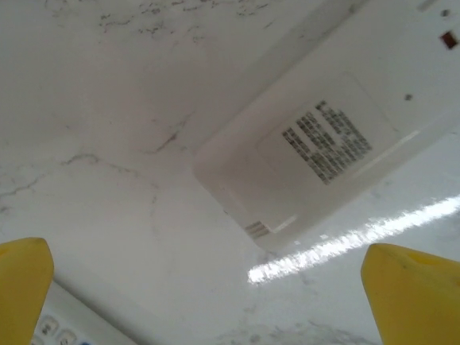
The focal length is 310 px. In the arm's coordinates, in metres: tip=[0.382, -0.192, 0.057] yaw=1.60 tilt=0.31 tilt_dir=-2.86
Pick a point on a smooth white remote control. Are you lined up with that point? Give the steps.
Smooth white remote control: pixel (68, 328)
Spot straight below the gripper: (216, 205)
Gap right in the picture ≈ -0.068 m
Gap up in the picture ≈ -0.059 m
Picture right, in the arm's axes = (cos(yaw), sin(yaw)) = (cos(1.60), sin(1.60)) = (-0.029, 1.000)
Picture up, in the arm's axes = (-sin(yaw), cos(yaw)) = (-1.000, -0.029)
Move = gap right × picture right + gap up × picture up = -0.068 × (-0.029, 1.000) + (-0.059) × (-1.000, -0.029) = (0.061, -0.066) m
Target = tip + move = (0.382, -0.192) + (0.061, -0.066) = (0.443, -0.258) m
Distance to move = √(0.061² + (-0.066)²) = 0.090 m
Lined up (within 0.02 m)? 0.090 ≥ 0.02, so no
